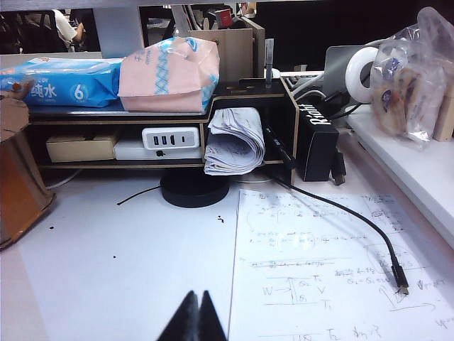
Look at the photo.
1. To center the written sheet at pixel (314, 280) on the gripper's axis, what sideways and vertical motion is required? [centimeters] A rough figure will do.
Right: 9 cm, down: 18 cm
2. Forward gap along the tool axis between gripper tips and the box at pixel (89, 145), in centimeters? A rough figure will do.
34 cm
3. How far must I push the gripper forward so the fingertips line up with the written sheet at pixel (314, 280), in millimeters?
153 mm
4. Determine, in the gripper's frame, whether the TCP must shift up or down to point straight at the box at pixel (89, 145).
Down
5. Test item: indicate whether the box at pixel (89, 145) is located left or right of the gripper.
Left
